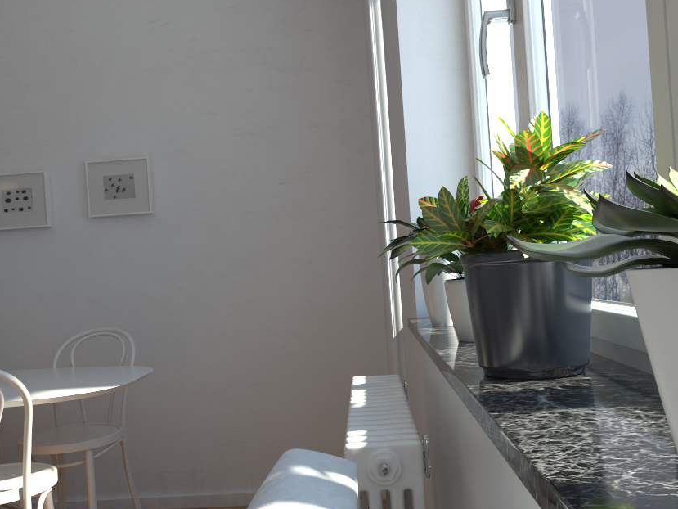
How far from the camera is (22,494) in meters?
2.14

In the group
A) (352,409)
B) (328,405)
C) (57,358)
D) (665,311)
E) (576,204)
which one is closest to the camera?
(665,311)

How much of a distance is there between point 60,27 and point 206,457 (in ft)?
7.31

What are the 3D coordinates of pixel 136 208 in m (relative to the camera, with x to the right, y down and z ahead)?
(-0.98, -0.22, 3.50)

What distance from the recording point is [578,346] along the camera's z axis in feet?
3.38

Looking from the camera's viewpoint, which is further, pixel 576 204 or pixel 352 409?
pixel 352 409

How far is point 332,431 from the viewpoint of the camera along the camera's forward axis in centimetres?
349

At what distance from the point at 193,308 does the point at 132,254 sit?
41 cm

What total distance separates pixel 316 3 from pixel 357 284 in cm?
137

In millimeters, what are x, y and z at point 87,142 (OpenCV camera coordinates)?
(-1239, -549, 3555)

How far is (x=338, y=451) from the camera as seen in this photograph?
3482mm

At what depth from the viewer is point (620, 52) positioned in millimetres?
1141

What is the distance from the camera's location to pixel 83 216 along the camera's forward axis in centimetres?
355

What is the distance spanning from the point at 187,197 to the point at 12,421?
141 cm

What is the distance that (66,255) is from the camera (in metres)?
3.55

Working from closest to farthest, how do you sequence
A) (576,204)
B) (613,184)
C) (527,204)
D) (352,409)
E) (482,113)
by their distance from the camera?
(576,204)
(527,204)
(613,184)
(352,409)
(482,113)

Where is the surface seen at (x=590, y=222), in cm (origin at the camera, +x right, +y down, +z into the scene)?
(41, -5, 119)

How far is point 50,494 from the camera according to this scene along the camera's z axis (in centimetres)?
238

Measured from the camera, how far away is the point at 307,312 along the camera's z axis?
11.5ft

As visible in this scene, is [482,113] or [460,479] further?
[482,113]

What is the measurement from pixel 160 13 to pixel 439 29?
67.7 inches

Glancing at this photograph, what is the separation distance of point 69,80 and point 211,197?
2.99ft

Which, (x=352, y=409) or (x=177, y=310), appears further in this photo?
(x=177, y=310)
